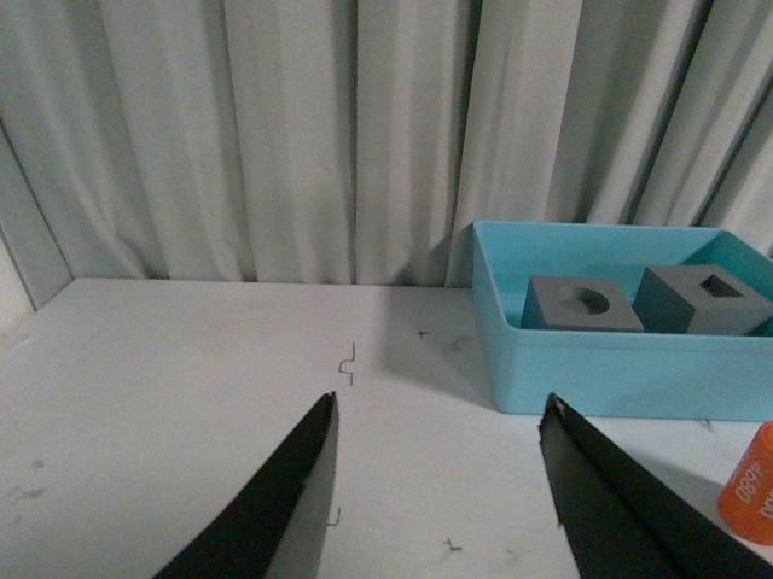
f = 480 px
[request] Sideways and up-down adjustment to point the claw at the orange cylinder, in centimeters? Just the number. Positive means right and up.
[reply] (25.6, -23.1)
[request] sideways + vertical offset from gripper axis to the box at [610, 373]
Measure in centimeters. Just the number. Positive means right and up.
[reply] (19.0, -20.2)
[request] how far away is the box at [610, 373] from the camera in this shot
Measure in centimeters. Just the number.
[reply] 42.5
